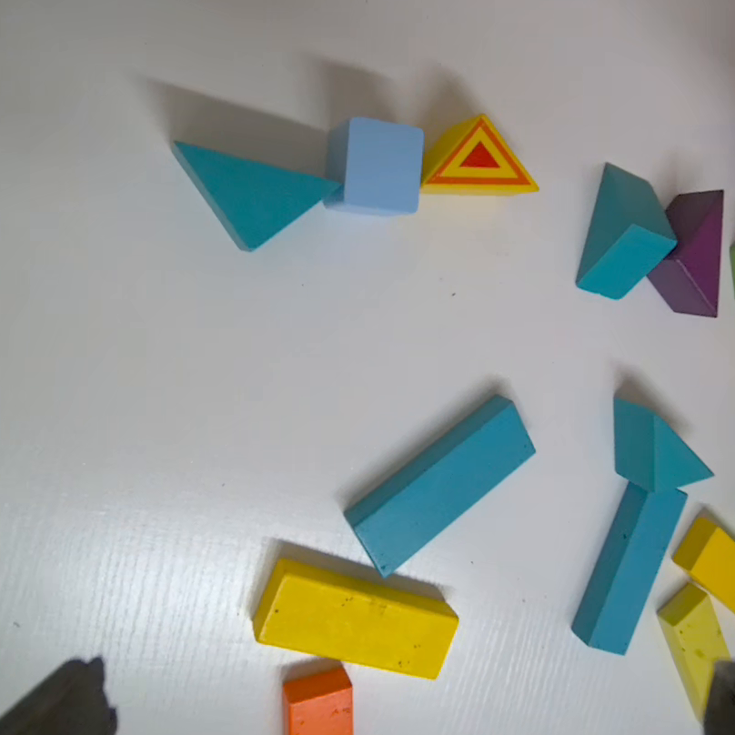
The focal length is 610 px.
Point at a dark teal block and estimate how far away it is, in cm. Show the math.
Location: (484, 447)
Edges: (363, 547), (520, 417)
Size in the image = sqrt((520 - 363)**2 + (547 - 417)**2) = 204 px
True size ~ 8.8 cm
Depth = focal length * true size / size in the image = 610 * 8.8 / 204 = 26.3 cm
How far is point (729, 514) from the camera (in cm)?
36.6
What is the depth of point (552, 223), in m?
0.289
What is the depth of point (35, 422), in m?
0.218
